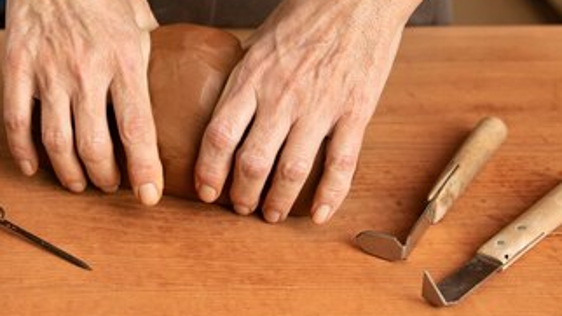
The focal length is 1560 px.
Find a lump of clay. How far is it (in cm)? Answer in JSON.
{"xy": [191, 107], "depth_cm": 89.6}
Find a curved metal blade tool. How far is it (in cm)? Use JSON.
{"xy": [517, 238], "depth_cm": 86.7}
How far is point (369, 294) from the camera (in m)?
0.841
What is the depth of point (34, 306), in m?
0.831
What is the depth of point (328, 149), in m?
0.883
